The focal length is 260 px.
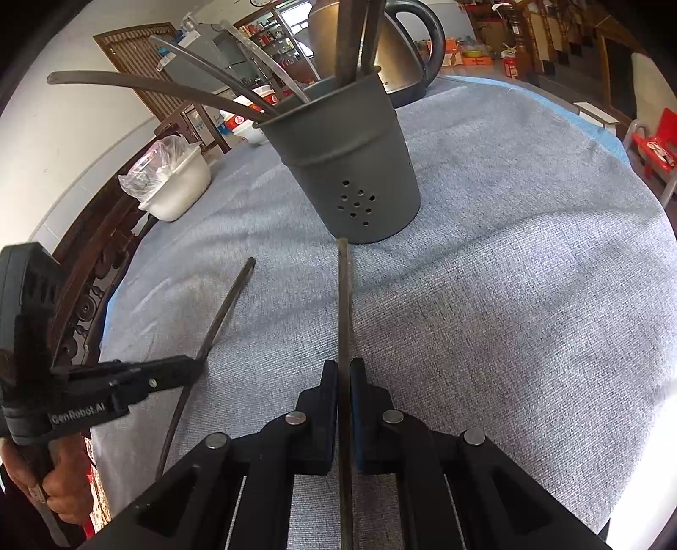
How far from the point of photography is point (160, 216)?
1.389ft

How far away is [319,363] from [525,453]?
0.373 feet

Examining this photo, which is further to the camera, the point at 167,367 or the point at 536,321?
the point at 167,367

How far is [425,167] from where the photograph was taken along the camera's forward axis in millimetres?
193

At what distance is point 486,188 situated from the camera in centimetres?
15.6

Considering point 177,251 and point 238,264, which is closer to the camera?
point 238,264

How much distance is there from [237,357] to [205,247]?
18.8 centimetres

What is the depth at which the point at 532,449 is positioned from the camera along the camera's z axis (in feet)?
0.238

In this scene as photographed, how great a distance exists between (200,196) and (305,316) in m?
0.450

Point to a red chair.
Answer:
[651, 144]

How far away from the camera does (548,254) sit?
10.5 cm

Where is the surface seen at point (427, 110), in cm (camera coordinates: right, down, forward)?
(11.1, -24.5, 26.0)

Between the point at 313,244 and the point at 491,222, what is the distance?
12.8 cm

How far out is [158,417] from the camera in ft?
0.561

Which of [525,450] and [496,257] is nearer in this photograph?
[525,450]

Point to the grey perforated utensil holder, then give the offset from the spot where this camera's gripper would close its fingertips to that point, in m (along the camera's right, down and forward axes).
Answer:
[356, 169], offset (0.006, -0.104, -0.005)

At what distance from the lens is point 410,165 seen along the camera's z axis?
0.486 feet

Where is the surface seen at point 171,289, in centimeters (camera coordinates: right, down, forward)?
(-21.5, -1.1, 27.6)

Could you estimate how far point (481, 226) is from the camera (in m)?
0.142
